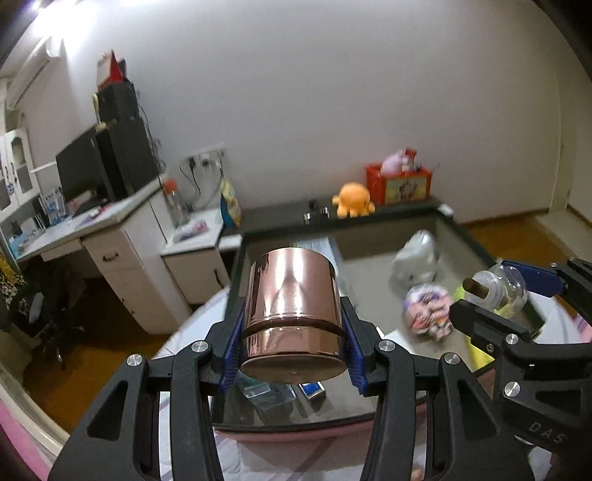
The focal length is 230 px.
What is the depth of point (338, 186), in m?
1.229
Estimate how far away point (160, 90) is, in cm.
85.4
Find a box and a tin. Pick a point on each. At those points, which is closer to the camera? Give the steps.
Box: at (470, 241), depth ≈ 20.6 cm
Tin: at (292, 315), depth ≈ 7.6 cm
Compare the depths: 7.6 < 20.6
Answer: tin
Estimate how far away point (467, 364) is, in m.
0.136
